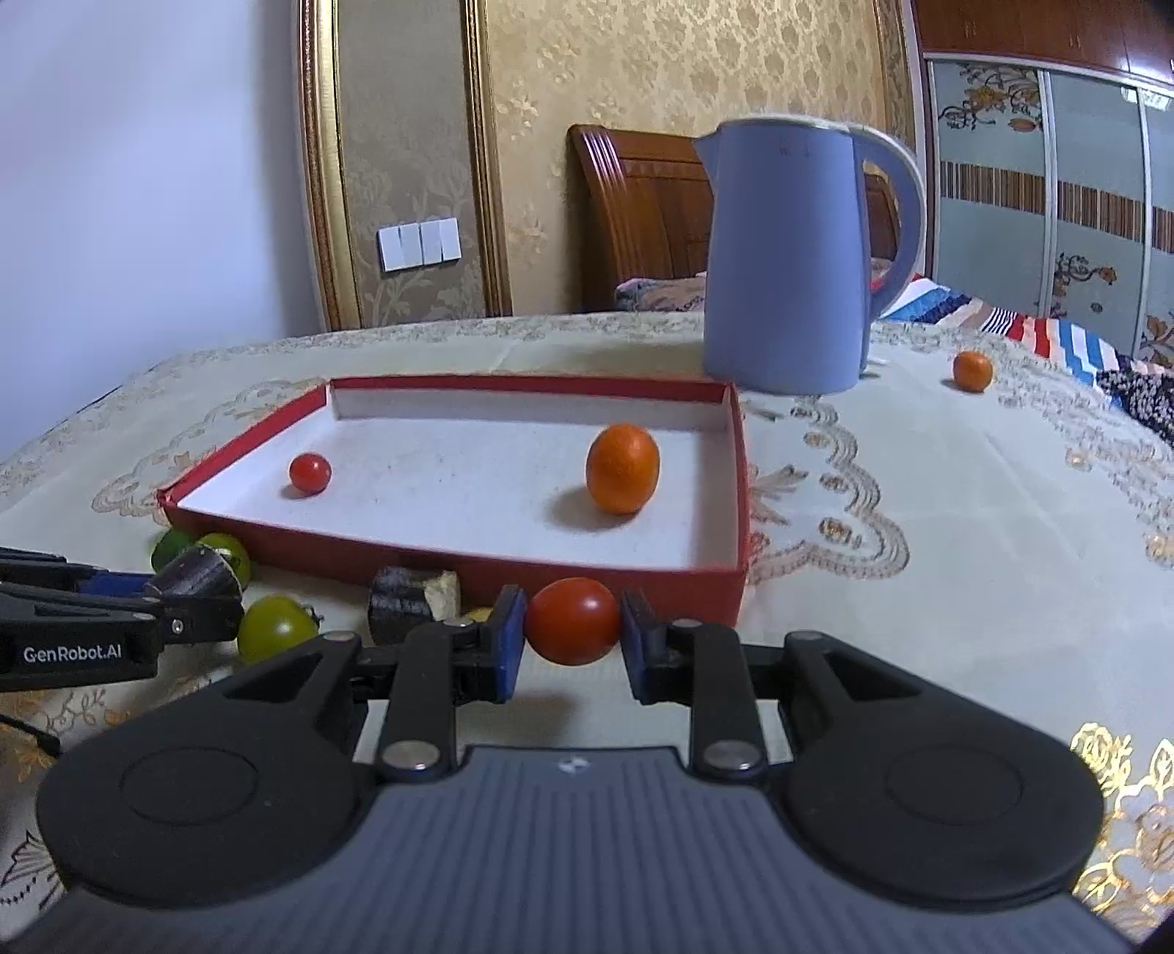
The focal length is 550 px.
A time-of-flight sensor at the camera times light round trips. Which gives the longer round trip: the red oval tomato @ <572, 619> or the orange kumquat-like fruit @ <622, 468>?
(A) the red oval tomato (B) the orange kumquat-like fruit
(B)
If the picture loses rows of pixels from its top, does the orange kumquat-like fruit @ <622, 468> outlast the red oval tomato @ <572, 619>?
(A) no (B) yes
(A)
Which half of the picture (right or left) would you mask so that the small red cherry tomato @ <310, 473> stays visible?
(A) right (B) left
(A)
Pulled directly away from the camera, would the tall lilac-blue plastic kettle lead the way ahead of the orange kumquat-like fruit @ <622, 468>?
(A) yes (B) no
(A)
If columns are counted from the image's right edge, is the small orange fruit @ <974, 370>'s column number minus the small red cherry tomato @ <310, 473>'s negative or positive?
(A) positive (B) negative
(B)
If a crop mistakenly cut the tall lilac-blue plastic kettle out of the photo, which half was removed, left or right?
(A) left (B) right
(B)
